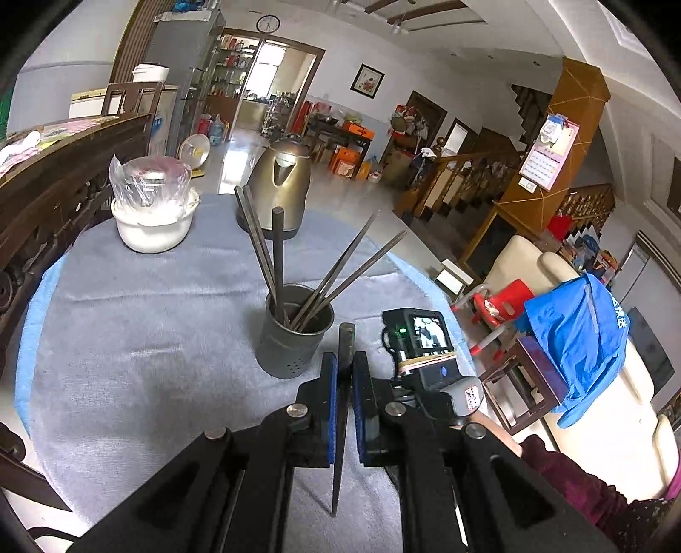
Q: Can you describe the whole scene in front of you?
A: I'm looking across a cloth-covered table in a home, with my gripper holding a dark stick upright near a cup of similar sticks. A kettle and a white bowl covered in plastic are also on the table. Behind it are a staircase, a pale sofa with a blue garment on it, and a doorway into another room.
Q: Is it the utensil holder at (294,339) or the metal kettle at (281,187) that's closer to the camera?
A: utensil holder
Q: How far does point (234,393) lie from the point of view of this shot in feet? Digits only.
A: 0.9
Q: Say whether the covered white bowl at (150,212) sits closer to the lens than the grey tablecloth at (140,331) does.
A: No
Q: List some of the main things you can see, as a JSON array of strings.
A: ["kettle", "white bowl", "grey cup", "dark sticks", "tablecloth", "wall clock", "calendar", "staircase", "sofa", "blue garment", "red child's chair", "framed picture"]
Q: Give the depth of point (535,152) relative to the camera. Measure in feet. Digits only.
A: 4.9
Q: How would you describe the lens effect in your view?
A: Wide-angle, with curved distortion and dark corners
